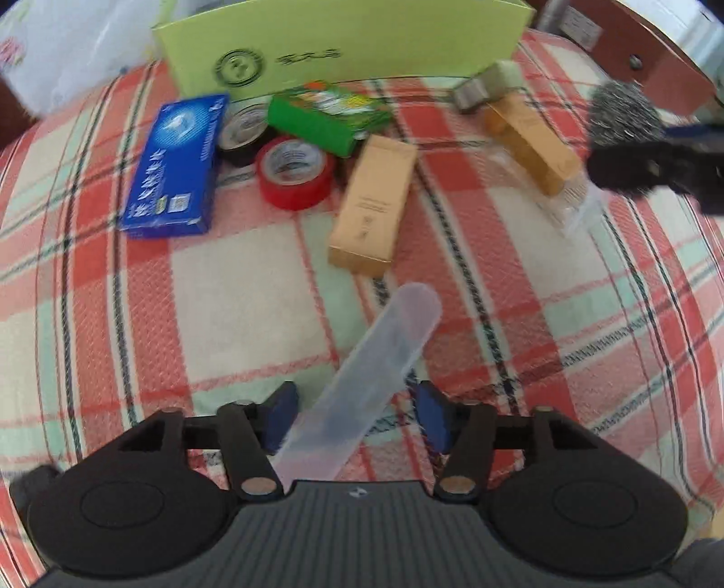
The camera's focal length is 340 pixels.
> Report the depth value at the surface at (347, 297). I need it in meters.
0.177 meters.
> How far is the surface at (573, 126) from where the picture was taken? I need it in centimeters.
24.0 centimeters.
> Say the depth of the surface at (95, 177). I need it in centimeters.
18.8 centimeters.
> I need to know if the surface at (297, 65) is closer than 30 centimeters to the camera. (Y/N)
Y.
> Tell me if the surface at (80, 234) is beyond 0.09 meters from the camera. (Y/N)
Y.
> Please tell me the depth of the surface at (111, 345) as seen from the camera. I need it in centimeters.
16.0 centimeters.
